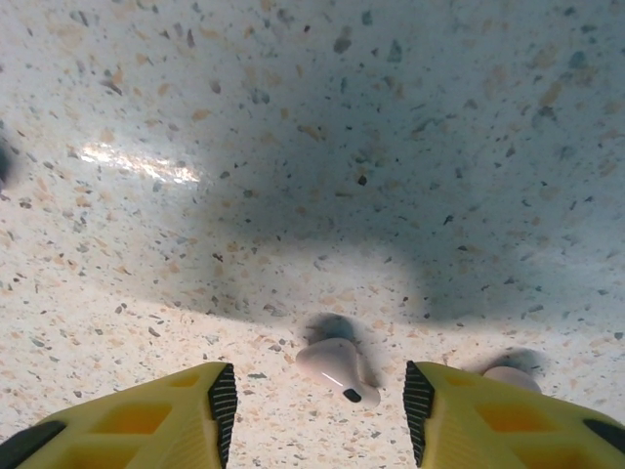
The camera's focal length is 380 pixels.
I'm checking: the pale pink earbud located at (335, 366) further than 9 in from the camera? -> Nope.
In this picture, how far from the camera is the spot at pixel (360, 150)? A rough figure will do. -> 3 in.
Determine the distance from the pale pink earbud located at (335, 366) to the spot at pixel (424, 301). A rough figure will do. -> 1 in.
